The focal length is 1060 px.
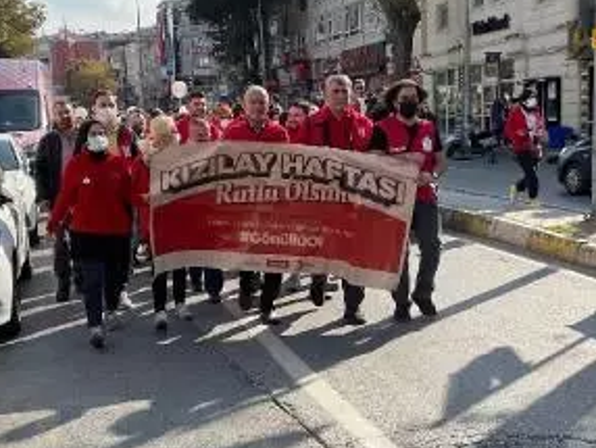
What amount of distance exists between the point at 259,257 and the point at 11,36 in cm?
5906

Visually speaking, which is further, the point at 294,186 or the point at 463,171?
the point at 463,171

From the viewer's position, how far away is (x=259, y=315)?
8308 mm

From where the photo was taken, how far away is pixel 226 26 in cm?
6280

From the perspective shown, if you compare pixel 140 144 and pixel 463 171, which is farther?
pixel 463 171

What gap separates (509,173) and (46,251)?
1303 cm

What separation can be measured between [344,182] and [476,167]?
18.5 meters

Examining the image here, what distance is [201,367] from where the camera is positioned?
22.3ft

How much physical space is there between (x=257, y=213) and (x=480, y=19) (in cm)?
3119

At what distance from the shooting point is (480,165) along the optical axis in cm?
2662

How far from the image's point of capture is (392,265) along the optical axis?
7741mm

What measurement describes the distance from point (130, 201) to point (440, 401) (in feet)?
9.79

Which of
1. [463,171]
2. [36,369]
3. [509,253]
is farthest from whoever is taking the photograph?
[463,171]

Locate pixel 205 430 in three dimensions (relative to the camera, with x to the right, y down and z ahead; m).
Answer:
(-0.47, 1.05, 5.46)

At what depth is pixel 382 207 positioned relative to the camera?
25.7 feet

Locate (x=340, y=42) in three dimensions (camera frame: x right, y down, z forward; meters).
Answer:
(2.21, -9.31, 54.60)

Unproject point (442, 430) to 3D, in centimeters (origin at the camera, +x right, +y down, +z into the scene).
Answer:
(72, 103, 528)

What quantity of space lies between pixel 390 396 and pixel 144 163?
319 centimetres

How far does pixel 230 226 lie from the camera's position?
8.04 m

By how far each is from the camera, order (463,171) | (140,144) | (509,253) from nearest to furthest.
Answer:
(140,144) < (509,253) < (463,171)

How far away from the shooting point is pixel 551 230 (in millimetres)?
11603

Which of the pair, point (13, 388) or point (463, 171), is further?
point (463, 171)

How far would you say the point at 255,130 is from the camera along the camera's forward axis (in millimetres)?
8175
